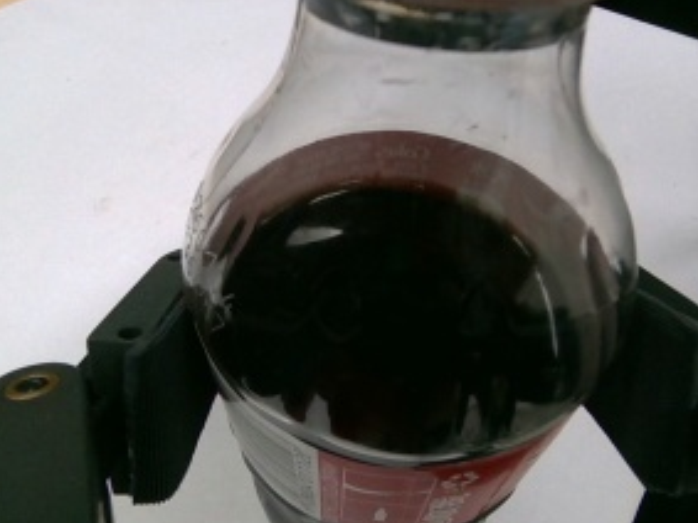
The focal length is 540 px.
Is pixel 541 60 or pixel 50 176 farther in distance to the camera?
pixel 50 176

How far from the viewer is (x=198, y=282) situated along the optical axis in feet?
0.261

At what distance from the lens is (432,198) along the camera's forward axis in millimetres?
66

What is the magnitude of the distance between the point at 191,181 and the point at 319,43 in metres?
0.243

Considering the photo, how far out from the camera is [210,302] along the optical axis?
3.04 inches

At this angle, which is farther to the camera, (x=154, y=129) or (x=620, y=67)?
(x=620, y=67)

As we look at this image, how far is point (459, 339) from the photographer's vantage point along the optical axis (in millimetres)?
68

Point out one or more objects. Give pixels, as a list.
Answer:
- small clear cola bottle (410, 302)

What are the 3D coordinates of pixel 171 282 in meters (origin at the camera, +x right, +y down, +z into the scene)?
(-0.030, 0.004, 0.091)

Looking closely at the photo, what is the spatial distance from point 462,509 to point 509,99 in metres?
0.062

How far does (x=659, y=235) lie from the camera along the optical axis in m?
0.282

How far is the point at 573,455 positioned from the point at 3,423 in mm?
202

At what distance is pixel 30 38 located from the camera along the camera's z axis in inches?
14.46

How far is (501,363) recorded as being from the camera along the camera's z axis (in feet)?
0.228

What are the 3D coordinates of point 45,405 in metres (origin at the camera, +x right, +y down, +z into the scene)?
(-0.038, 0.018, 0.067)

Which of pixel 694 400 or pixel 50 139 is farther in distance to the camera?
pixel 50 139

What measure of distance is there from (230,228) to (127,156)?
255 millimetres

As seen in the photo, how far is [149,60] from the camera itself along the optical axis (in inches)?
14.10
